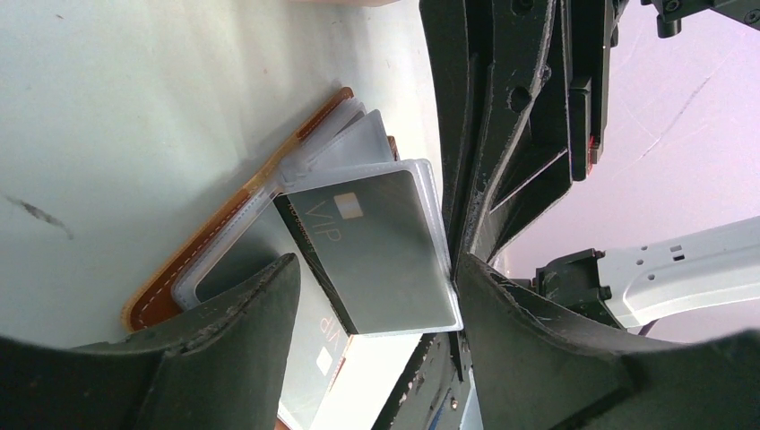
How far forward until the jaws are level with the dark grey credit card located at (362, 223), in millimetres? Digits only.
11

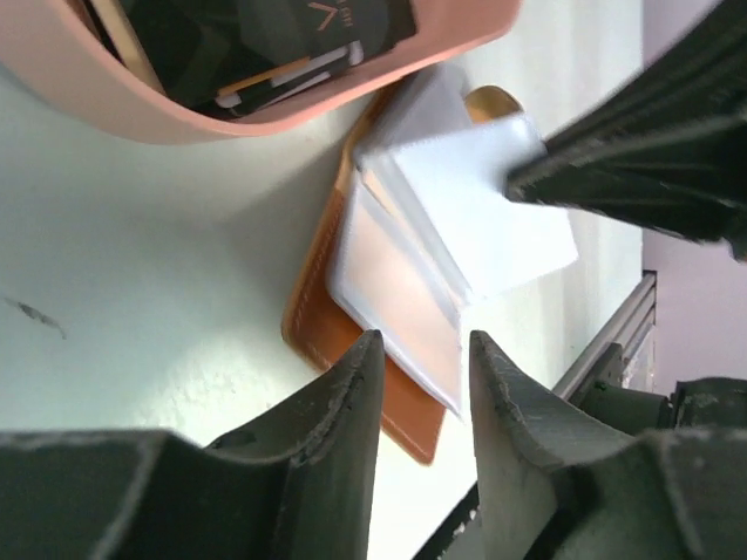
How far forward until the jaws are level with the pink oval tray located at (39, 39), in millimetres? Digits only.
5

